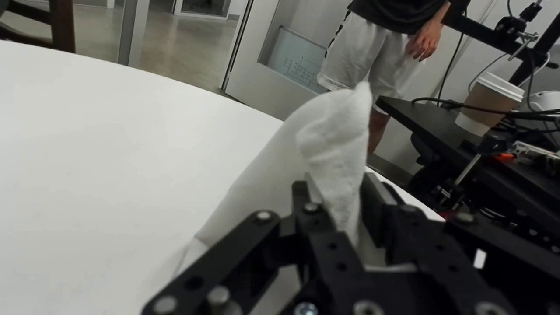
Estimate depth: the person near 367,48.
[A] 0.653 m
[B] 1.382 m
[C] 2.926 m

[B]

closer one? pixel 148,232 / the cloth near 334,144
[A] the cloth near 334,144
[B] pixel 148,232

[A]

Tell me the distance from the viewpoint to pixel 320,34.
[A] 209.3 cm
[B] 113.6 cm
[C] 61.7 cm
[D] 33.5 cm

[A]

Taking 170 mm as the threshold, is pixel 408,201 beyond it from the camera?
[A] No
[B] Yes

[B]

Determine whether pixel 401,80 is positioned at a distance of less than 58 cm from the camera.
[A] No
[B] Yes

[A]

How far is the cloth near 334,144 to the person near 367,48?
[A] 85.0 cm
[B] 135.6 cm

[B]

